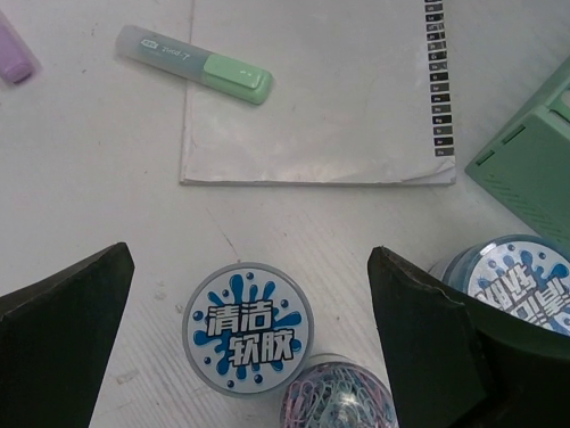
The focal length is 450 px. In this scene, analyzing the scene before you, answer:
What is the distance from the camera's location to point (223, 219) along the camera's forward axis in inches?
11.69

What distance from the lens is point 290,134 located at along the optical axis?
0.304 m

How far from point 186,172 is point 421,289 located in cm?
22.3

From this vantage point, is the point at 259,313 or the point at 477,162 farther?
the point at 477,162

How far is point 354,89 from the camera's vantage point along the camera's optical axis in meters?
0.309

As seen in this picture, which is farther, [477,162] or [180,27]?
[180,27]

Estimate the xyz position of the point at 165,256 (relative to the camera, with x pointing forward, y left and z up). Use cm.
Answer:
(29.1, 7.9, -2.8)

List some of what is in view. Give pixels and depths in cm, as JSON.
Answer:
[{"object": "blue-lidded tub", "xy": [247, 327], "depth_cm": 21.4}, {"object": "paperclip jar", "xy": [338, 421], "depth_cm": 22.3}]

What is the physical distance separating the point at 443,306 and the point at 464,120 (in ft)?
0.834

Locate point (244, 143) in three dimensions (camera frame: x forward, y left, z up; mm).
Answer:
(304, 28, 48)

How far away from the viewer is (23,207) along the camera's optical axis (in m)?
0.299

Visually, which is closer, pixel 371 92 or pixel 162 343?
pixel 162 343

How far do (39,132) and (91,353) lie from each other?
25.0cm

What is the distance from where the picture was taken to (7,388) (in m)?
0.079

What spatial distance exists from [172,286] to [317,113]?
152mm

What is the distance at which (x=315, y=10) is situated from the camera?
32.6cm

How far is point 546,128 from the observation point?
8.77 inches

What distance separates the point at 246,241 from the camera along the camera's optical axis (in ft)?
0.963
